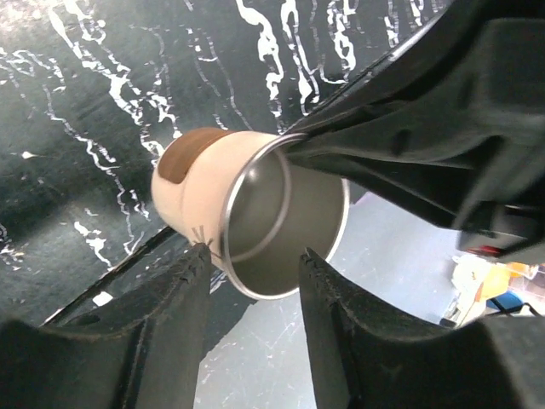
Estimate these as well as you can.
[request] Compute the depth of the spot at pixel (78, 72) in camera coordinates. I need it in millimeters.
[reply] 233 mm
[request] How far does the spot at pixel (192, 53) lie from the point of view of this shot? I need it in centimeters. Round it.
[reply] 28 cm
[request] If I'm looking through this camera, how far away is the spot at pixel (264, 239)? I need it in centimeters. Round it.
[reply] 21 cm
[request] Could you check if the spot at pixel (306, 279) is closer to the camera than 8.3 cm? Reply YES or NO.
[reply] NO
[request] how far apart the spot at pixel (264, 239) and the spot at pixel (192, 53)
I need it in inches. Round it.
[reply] 7 in
